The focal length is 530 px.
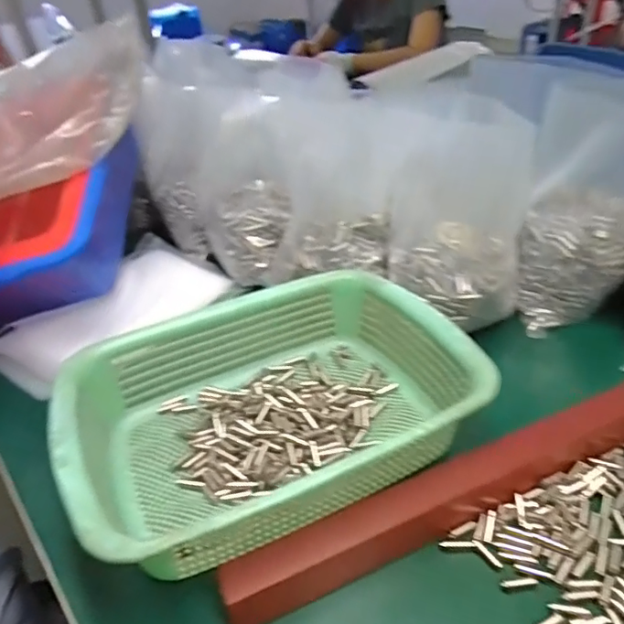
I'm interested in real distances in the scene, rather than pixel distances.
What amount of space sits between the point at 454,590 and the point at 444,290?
25.0cm

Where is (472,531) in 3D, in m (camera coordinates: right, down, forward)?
(0.108, 0.147, 0.354)

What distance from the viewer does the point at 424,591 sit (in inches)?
13.10

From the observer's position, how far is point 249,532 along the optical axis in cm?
32.9

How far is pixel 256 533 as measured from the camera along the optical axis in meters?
0.332

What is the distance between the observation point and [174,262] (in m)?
0.680

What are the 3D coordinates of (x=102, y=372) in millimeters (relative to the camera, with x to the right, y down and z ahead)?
(-173, 50, 437)

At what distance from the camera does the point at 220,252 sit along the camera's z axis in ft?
2.122

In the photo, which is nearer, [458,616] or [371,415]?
[458,616]

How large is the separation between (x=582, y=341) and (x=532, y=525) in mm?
276

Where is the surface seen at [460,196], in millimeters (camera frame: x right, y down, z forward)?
(145, -113, 516)

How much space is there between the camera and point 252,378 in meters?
0.496

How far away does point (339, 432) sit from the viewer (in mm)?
427

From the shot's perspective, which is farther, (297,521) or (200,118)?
(200,118)

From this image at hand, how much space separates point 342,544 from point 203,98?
20.02 inches

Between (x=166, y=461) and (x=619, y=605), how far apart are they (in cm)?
32.0

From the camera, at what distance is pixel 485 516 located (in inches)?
14.09

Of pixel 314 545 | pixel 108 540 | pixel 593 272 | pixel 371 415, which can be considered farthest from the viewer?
pixel 593 272

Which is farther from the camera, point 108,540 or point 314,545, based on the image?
point 314,545

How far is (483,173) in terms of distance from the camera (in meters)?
0.500

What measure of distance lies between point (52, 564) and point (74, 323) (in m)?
0.300

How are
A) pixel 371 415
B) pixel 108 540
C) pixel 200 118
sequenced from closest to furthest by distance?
pixel 108 540 → pixel 371 415 → pixel 200 118

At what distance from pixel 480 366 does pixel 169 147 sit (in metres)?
0.491
